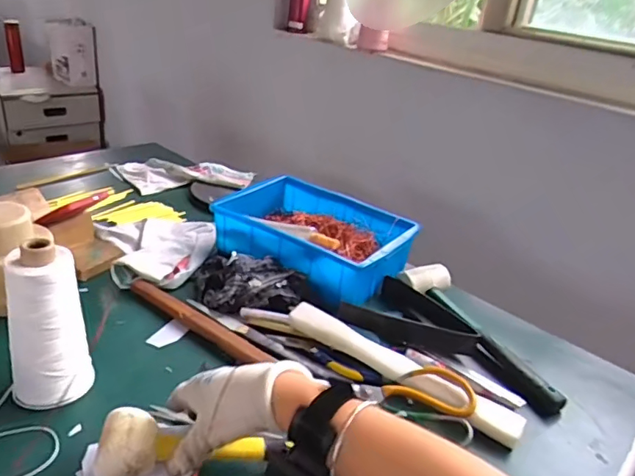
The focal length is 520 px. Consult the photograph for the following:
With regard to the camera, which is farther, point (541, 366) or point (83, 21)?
point (83, 21)

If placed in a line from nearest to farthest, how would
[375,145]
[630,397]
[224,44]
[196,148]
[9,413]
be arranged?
[9,413], [630,397], [375,145], [224,44], [196,148]

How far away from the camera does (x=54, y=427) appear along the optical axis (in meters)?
0.518

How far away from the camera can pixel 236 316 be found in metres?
0.710

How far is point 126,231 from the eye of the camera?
0.857 meters

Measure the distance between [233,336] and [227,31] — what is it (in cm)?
140.9

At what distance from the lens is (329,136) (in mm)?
1562

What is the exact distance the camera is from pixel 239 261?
0.738m

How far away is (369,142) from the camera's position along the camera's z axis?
4.839 feet

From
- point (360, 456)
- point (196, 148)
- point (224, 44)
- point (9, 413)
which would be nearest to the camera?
point (360, 456)

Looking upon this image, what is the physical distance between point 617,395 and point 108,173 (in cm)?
102.5

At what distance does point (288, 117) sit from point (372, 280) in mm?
984

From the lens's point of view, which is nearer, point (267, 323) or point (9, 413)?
point (9, 413)

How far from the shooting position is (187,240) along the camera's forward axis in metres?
0.870

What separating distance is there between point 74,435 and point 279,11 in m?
1.417

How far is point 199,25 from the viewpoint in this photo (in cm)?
185.0

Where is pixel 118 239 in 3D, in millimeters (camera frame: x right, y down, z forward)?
(-322, 2, 842)

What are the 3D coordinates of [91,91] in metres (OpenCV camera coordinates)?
(-1.117, -0.725, 2.568)

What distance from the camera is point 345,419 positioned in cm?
36.8

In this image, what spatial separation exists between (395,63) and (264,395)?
1.160 m

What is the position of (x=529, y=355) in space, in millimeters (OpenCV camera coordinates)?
(305, 169, 746)

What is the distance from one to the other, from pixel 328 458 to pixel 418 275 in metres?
0.455

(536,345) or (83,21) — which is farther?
(83,21)
